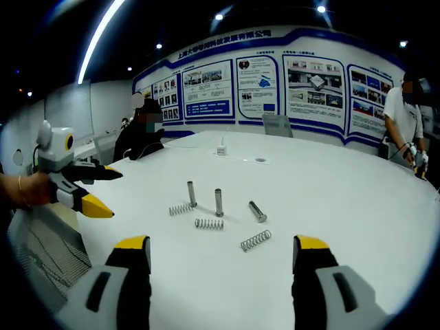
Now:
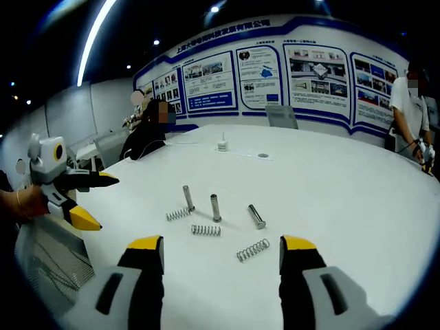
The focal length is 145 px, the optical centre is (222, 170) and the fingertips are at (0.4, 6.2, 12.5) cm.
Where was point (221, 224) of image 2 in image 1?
[224, 218]
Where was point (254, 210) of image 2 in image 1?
[255, 206]
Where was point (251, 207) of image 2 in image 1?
[252, 203]
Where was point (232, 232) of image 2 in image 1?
[234, 225]
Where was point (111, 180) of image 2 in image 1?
[116, 174]
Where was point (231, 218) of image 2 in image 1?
[232, 213]
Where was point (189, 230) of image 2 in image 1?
[192, 224]
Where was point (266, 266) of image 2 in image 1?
[268, 255]
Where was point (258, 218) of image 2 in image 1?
[259, 213]
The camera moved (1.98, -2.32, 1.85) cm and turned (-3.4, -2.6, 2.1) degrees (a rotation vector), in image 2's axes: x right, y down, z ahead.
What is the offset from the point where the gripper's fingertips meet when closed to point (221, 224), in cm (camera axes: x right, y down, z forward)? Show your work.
Match in image 1: (224, 218)
Lens distortion: small
Without the rotation = (224, 218) rotated by (3.4, 2.6, -2.1) degrees = (232, 208)
Shift in y = 208 - 224 = -16 px
Pixels from centre = 208 - 170 = 38 px
Depth = (focal length × move down - pixels from centre × move ahead) / shift = (145 × (-2.32) - 38 × 1.85) / (-16) = (-336.4 - 70.3) / (-16) = -406.7 / (-16) = 25.4 cm
Right of the camera ≈ -0.2 cm
Down from the camera ≈ 10.0 cm
Offset = (right, down, depth) - fingertips = (-0.2, 10.0, 25.4) - (0.4, 6.2, 12.5) = (-0.6, 3.8, 12.9) cm
Between the fingers? no
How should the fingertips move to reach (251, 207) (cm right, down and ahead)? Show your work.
Match in image 1: (252, 203)
Lens distortion: small
Without the rotation = (252, 203) rotated by (3.4, 2.6, -2.1) degrees = (260, 193)
Shift in y = 193 - 207 = -14 px
Pixels from centre = 193 - 170 = 23 px
Depth = (focal length × move down - pixels from centre × move ahead) / shift = (145 × (-2.32) - 23 × 1.85) / (-14) = (-336.4 - 42.55) / (-14) = -378.95 / (-14) = 27.1 cm
Right of the camera ≈ 5.7 cm
Down from the camera ≈ 7.2 cm
Offset = (right, down, depth) - fingertips = (5.7, 7.2, 27.1) - (0.4, 6.2, 12.5) = (5.3, 1.0, 14.6) cm
Between the fingers? no
